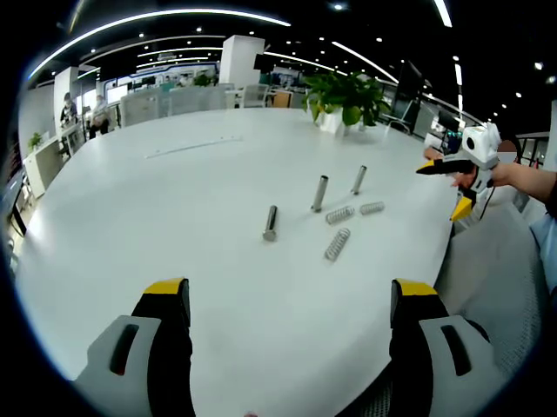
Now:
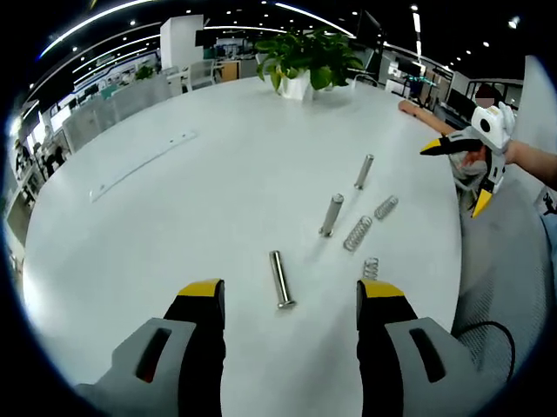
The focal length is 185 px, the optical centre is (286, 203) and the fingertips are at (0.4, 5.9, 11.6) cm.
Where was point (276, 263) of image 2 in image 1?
[272, 211]
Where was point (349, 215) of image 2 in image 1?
[339, 204]
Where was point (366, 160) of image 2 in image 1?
[361, 169]
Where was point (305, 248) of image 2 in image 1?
[298, 213]
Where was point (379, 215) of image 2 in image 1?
[364, 211]
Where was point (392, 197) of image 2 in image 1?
[380, 203]
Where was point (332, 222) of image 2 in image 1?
[321, 200]
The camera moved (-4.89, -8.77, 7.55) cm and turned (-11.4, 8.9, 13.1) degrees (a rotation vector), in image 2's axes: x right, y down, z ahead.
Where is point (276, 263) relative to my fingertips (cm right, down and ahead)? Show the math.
Match in image 1: (272, 211)
Lens distortion: small
Without the rotation = (272, 211) rotated by (11.4, -8.9, -13.1) degrees = (240, 180)
Parallax in y = 180 - 263 = -83 px
Pixels from centre = 180 - 203 = -23 px
Depth = (focal length * move down - pixels from centre * move ahead) / parallax = (185 * (-8.77) - (-23) * 7.55) / (-83) = (-1622.45 - (-173.65)) / (-83) = -1448.8 / (-83) = 17.5 cm
Right of the camera ≈ -0.9 cm
Down from the camera ≈ 6.0 cm
From the fingertips = (right, down, depth) - fingertips = (-0.9, 6.0, 17.5) - (0.4, 5.9, 11.6) = (-1.3, 0.1, 5.9) cm
Would closing now pinch that exact spot? no
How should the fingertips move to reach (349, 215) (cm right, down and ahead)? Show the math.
Match in image 1: (339, 204)
Lens distortion: small
Without the rotation = (339, 204) rotated by (11.4, -8.9, -13.1) degrees = (305, 159)
Parallax in y = 159 - 215 = -56 px
Pixels from centre = 159 - 203 = -44 px
Depth = (focal length * move down - pixels from centre * move ahead) / parallax = (185 * (-8.77) - (-44) * 7.55) / (-56) = (-1622.45 - (-332.2)) / (-56) = -1290.25 / (-56) = 23.0 cm
Right of the camera ≈ 8.2 cm
Down from the camera ≈ 1.6 cm
From the fingertips = (right, down, depth) - fingertips = (8.2, 1.6, 23.0) - (0.4, 5.9, 11.6) = (7.8, -4.3, 11.4) cm
Would closing now pinch that exact spot? no
